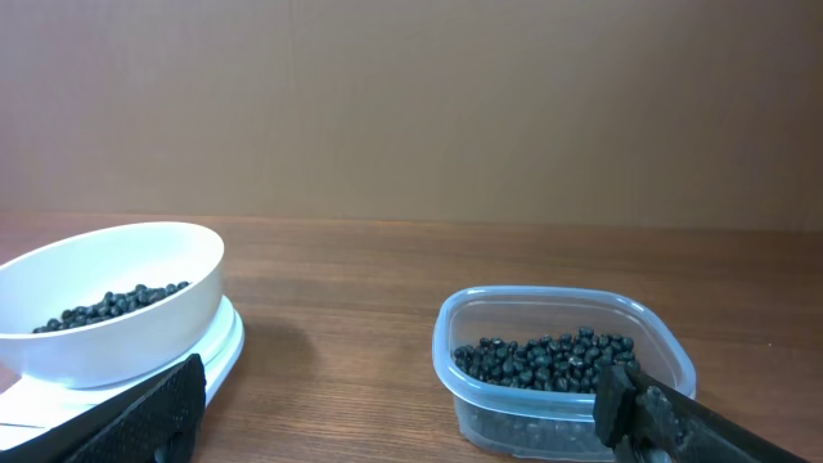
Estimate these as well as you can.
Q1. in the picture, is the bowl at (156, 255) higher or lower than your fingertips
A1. Higher

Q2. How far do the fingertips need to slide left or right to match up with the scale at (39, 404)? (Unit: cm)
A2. Left 26.4 cm

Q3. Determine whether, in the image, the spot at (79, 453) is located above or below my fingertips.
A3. Below

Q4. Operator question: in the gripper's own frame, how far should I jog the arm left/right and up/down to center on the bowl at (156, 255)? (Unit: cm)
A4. Left 23.8 cm, down 11.2 cm

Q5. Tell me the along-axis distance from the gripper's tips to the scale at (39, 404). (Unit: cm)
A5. 14.4 cm

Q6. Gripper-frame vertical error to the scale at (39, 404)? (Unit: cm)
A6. Down 16.5 cm

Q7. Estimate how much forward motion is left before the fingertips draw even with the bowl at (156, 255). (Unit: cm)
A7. 27.1 cm

